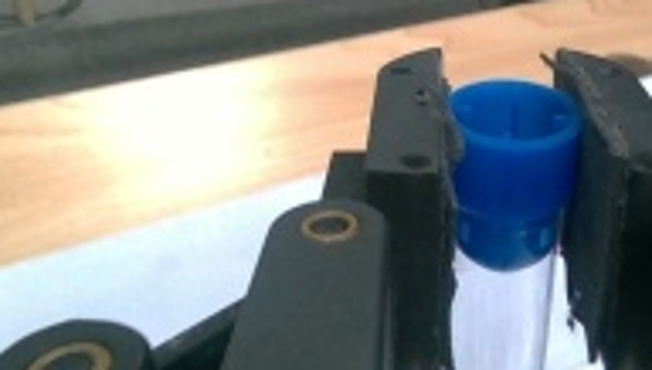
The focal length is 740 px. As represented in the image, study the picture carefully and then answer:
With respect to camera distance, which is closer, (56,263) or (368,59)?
(56,263)

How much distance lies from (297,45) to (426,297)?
4.857 ft

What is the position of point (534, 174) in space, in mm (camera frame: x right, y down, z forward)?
(26, -1, 91)

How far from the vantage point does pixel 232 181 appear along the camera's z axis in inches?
12.16

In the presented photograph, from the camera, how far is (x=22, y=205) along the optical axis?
0.29 meters

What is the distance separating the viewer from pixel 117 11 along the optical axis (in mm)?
1564

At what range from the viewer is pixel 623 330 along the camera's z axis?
83mm

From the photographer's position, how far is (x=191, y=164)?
0.32 metres

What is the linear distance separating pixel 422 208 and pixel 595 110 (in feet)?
0.09

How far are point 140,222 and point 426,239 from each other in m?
0.22

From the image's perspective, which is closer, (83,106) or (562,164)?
(562,164)

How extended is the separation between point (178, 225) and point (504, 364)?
17.5 cm

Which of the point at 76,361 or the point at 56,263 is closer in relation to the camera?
the point at 76,361

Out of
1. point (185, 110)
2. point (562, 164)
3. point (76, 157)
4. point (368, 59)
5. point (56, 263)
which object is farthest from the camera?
point (368, 59)

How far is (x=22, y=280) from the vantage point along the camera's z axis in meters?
0.25

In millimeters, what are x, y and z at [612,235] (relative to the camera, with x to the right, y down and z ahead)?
(32, 6, 80)

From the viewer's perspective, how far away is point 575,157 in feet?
0.30

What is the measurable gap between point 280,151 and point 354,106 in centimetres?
4.7

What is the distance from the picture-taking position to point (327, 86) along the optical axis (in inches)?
14.18

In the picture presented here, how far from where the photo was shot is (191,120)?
13.16 inches

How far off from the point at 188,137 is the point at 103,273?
0.09 metres

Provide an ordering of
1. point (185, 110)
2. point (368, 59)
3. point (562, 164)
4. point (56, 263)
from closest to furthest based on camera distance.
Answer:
point (562, 164) < point (56, 263) < point (185, 110) < point (368, 59)

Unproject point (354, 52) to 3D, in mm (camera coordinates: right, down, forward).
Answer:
(15, -69, 383)
